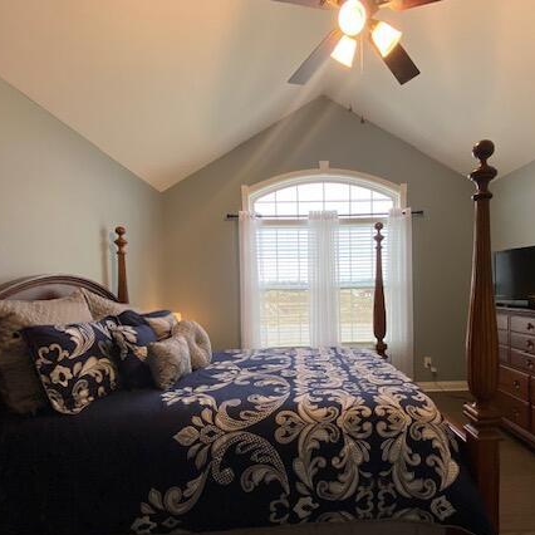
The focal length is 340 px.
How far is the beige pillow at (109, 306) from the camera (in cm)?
198.1
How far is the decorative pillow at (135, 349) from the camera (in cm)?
155.8
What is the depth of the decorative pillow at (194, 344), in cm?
209.8
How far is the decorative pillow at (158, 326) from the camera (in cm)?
205.3
